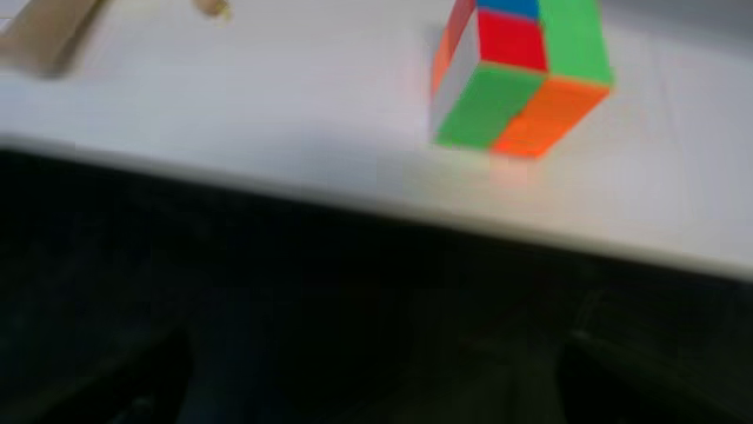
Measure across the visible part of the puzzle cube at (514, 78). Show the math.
Actual size ~ 7.1 cm
Edges: (432, 78), (612, 78)
Size in the image = 612 - 432 = 180 px
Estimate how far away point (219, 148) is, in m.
0.151
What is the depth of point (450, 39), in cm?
16.1
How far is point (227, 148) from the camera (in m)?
0.152
